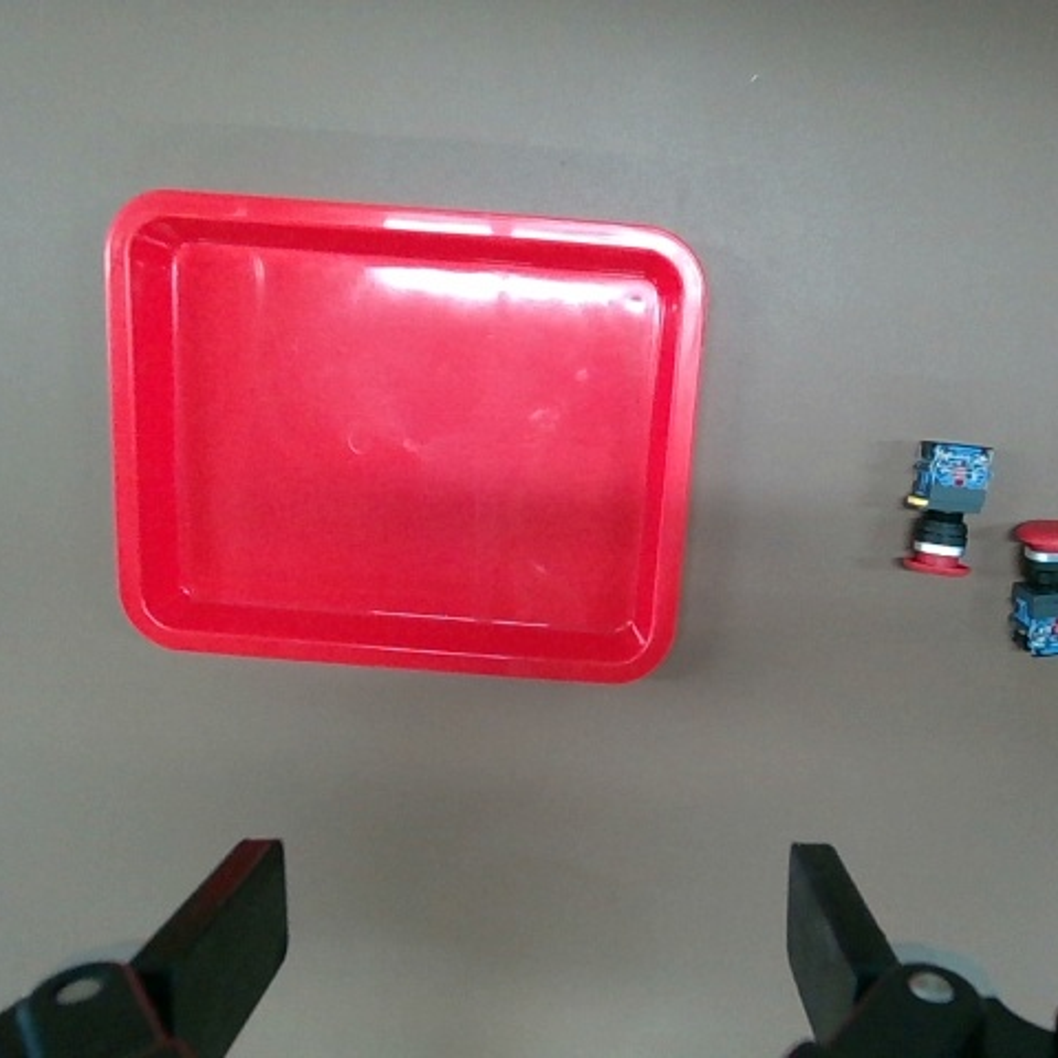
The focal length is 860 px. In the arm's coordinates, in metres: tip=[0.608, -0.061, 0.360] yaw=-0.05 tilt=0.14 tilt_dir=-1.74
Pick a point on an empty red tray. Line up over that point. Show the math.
Empty red tray: at (408, 640)
Going straight down, the gripper lands at: (586, 502)
Error right in the image ~ -0.111 m
Error up in the image ~ -0.082 m
Image right, in the arm's axes = (cos(yaw), sin(yaw)) = (cos(-0.05), sin(-0.05)) = (0.999, -0.050)
Image up, in the arm's axes = (-sin(yaw), cos(yaw)) = (0.050, 0.999)
Move = error right * image right + error up * image up = -0.111 * (0.999, -0.050) + (-0.082) * (0.050, 0.999) = (-0.115, -0.076) m
Target = tip + move = (0.608, -0.061) + (-0.115, -0.076) = (0.493, -0.137) m
Length of the move = sqrt((-0.115)**2 + (-0.076)**2) = 0.138 m
Lined up before moving (within 0.02 m)? 0.138 >= 0.02, so no
